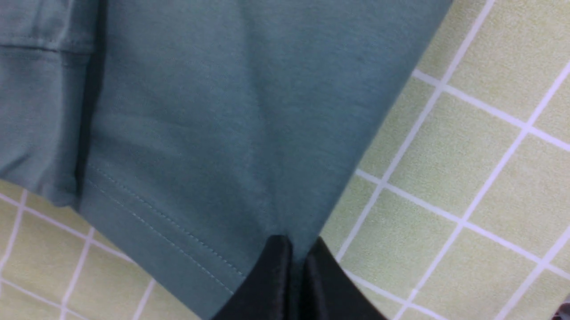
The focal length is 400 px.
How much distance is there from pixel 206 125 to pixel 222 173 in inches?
0.89

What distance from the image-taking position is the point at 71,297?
220mm

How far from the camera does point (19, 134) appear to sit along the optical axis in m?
0.194

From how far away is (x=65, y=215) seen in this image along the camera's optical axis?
20.6 cm

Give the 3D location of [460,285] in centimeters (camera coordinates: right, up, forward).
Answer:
(8.2, -5.7, 19.1)

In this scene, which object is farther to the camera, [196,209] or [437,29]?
[196,209]

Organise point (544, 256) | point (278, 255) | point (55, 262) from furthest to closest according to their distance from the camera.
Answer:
point (55, 262) → point (544, 256) → point (278, 255)

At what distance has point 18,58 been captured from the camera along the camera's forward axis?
0.603 ft

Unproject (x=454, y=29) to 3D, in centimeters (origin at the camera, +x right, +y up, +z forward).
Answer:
(6.7, 5.5, 16.3)

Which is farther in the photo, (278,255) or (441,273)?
(441,273)

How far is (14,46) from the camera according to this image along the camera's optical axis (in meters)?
0.182

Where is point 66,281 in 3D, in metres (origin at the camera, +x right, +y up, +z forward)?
(-0.119, -0.063, 0.218)

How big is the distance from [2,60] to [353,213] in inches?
6.95

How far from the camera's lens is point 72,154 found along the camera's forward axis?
0.639ft

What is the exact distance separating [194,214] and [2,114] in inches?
4.08

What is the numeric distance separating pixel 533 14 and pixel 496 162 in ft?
0.198

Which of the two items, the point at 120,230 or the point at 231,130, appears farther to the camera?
the point at 120,230

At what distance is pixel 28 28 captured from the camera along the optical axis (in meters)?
0.180

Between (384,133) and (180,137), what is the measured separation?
0.091 meters

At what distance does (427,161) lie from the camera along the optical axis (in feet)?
0.583

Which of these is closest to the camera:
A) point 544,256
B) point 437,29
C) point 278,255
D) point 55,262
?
point 278,255

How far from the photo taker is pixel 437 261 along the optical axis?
189 mm

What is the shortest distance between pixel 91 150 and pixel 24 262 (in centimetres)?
7.9
